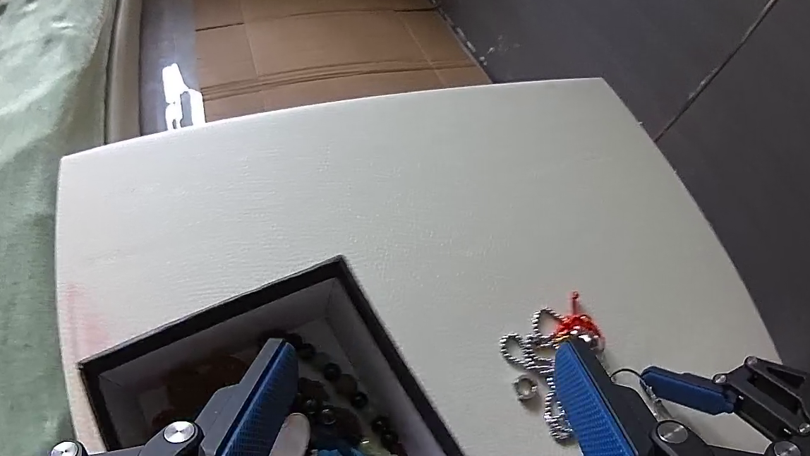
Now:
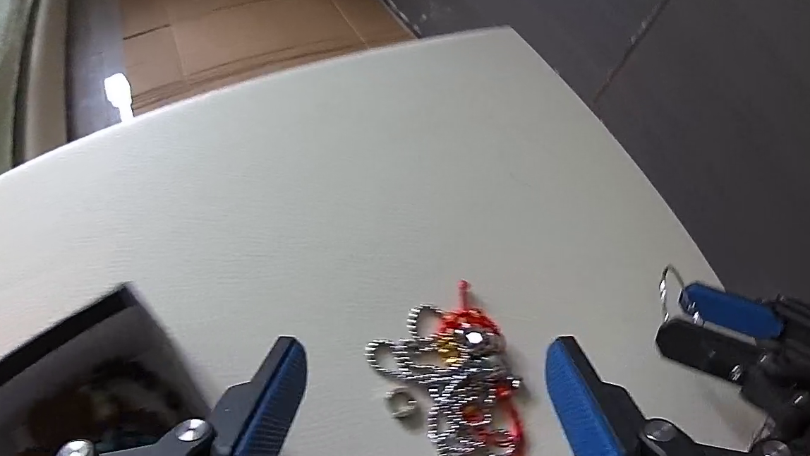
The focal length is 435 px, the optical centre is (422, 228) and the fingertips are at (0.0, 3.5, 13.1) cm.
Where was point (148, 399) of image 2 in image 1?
[307, 370]
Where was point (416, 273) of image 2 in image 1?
[522, 282]
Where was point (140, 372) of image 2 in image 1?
[300, 343]
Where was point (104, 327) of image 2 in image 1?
[293, 297]
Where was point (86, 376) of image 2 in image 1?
[246, 343]
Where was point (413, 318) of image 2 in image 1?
[535, 317]
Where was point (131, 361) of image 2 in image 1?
[291, 332]
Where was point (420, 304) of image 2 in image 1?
[540, 307]
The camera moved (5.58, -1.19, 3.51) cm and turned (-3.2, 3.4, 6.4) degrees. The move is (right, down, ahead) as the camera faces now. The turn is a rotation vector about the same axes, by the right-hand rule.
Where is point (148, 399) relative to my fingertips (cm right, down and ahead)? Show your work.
Match in image 1: (307, 370)
Lens distortion: too large to triangulate
Depth by eye ≈ 13.9 cm
Right of the camera ≈ -11.0 cm
Down from the camera ≈ 6.8 cm
From the fingertips = (right, down, depth) − fingertips = (-11.0, 6.8, 13.9) − (0.0, 3.5, 13.1) = (-11.0, 3.3, 0.8) cm
Would the fingertips close on that exact spot? no
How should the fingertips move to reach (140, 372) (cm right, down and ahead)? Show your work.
Match in image 1: (300, 343)
Lens distortion: too large to triangulate
Depth by eye ≈ 14.2 cm
Right of the camera ≈ -11.4 cm
Down from the camera ≈ 5.8 cm
From the fingertips = (right, down, depth) − fingertips = (-11.4, 5.8, 14.2) − (0.0, 3.5, 13.1) = (-11.4, 2.3, 1.1) cm
Would the fingertips close on that exact spot? no
